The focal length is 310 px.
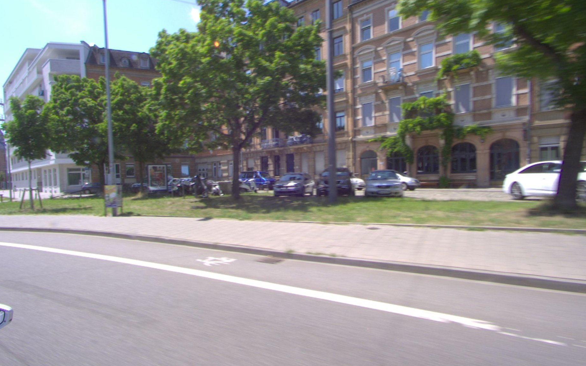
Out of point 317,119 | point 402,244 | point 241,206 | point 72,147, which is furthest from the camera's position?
point 72,147

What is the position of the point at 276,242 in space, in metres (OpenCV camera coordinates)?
(-0.38, 1.36, 7.45)

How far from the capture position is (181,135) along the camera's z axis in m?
17.7

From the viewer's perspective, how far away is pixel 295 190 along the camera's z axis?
17.2 meters

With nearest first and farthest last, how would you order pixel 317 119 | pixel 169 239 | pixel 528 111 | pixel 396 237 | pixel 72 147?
pixel 396 237 < pixel 169 239 < pixel 317 119 < pixel 528 111 < pixel 72 147

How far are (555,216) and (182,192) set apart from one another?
65.7 feet

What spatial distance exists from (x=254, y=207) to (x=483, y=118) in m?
18.7

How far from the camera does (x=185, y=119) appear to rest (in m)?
14.6

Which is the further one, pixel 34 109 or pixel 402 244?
pixel 34 109

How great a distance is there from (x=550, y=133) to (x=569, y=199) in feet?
53.1

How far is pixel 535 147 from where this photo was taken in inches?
820

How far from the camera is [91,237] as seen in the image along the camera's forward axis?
9261 mm

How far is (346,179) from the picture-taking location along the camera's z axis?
51.2ft

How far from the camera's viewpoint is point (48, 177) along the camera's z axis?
5071 cm

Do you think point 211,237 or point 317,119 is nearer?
point 211,237

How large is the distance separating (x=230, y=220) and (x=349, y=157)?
2079 cm

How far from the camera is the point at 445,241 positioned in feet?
21.6

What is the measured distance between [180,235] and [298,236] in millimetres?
3278

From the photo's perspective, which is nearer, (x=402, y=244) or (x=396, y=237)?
(x=402, y=244)

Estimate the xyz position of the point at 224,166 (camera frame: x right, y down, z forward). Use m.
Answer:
(-9.20, -2.09, 42.13)

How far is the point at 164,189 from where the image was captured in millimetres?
22923

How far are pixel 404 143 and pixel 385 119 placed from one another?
3.01 metres

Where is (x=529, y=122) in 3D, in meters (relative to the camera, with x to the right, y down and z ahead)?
(15.61, -3.84, 20.92)
